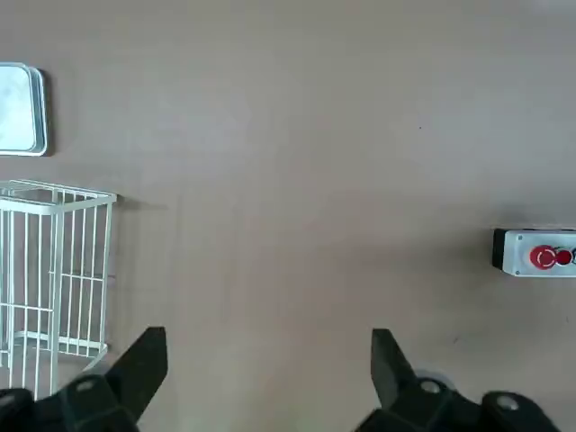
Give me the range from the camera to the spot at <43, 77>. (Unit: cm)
59.4 centimeters

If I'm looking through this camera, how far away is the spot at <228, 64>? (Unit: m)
0.584 meters

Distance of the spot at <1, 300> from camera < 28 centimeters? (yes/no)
No

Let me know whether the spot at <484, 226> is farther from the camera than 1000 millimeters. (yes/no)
No

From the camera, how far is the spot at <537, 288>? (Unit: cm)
63.2 centimeters

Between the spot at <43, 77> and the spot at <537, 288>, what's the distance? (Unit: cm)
95.1 centimeters

